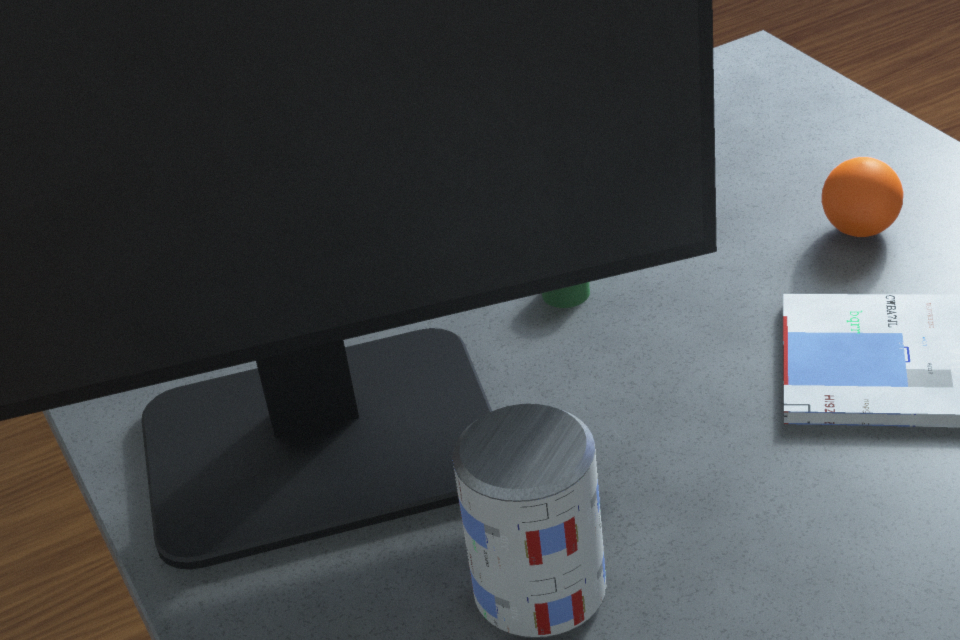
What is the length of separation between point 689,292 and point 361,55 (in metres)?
0.342

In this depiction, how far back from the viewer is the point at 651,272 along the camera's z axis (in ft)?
3.544

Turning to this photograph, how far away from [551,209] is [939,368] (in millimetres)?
267

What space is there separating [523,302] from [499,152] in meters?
0.214

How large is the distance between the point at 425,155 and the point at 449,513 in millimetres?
214

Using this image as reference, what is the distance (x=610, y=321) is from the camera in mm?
1039

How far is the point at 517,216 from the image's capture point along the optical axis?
2.952 ft

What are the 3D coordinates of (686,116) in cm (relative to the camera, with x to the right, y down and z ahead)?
(12.1, -12.0, 88.9)

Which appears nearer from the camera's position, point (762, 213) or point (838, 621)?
point (838, 621)

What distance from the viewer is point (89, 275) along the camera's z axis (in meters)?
0.851

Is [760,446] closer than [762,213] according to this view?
Yes

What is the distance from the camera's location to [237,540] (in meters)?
0.891

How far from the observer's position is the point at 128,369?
2.930 ft

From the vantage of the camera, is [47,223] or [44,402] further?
[44,402]

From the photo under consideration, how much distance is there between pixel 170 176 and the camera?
2.719 feet

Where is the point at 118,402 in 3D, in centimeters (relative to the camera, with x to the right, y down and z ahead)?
(-24.5, 5.6, 102.6)

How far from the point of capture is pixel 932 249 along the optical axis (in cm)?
106.6
